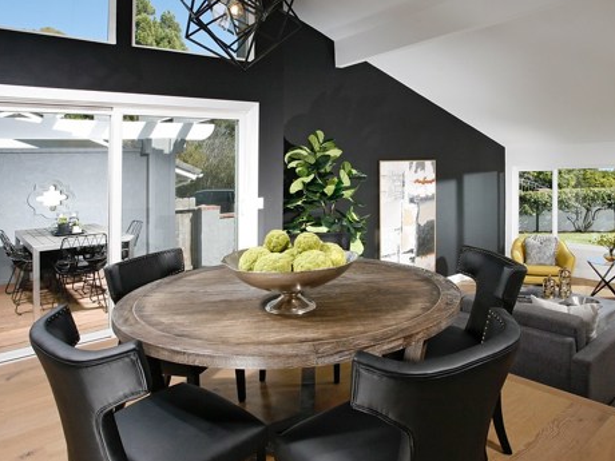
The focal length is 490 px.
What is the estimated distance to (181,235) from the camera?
4311 millimetres

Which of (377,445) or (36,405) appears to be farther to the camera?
(36,405)

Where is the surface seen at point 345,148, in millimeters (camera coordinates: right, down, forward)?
(466, -975, 5953)

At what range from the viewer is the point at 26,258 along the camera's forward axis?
4226 mm

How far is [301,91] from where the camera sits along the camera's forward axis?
17.8ft

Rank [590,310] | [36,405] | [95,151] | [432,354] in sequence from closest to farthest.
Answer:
1. [432,354]
2. [36,405]
3. [590,310]
4. [95,151]

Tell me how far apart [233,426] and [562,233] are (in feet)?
26.7

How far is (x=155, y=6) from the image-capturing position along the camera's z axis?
4054 millimetres

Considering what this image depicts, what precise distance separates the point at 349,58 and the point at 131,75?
2505mm

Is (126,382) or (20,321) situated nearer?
(126,382)

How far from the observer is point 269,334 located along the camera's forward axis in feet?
4.91

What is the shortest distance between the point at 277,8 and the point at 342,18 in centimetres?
287

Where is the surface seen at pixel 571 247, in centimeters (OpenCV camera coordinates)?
(446, 29, 805)

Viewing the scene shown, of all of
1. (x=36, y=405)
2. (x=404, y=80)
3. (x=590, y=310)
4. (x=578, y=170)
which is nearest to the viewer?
(x=36, y=405)

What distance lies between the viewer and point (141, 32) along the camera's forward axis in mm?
3955

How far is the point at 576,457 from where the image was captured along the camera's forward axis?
2.05 metres

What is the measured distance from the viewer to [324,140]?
5444 millimetres

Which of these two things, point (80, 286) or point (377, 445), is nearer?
point (377, 445)

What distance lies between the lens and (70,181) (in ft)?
15.2

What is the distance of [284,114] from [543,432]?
3964 mm

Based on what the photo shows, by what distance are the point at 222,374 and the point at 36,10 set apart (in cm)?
274

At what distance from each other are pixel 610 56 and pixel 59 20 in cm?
484

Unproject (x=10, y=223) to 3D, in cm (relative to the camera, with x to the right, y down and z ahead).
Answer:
(-242, -5, 418)
